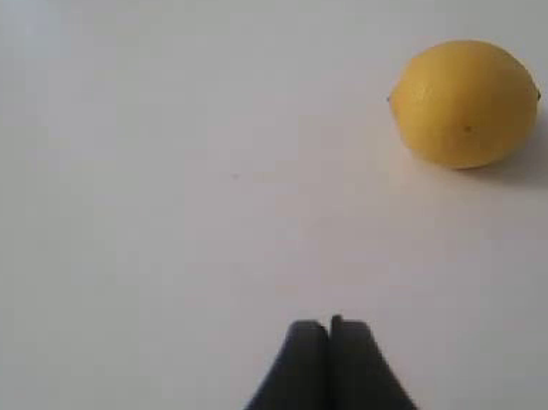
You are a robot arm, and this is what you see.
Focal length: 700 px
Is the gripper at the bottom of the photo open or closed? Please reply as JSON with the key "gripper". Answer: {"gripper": "closed"}
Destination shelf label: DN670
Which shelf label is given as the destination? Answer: The destination shelf label is DN670.
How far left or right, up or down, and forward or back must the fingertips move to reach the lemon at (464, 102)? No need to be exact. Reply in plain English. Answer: Should be 6 centimetres to the right, 0 centimetres up and 17 centimetres forward.
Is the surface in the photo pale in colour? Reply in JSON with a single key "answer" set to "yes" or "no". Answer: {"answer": "yes"}
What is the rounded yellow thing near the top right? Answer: A lemon
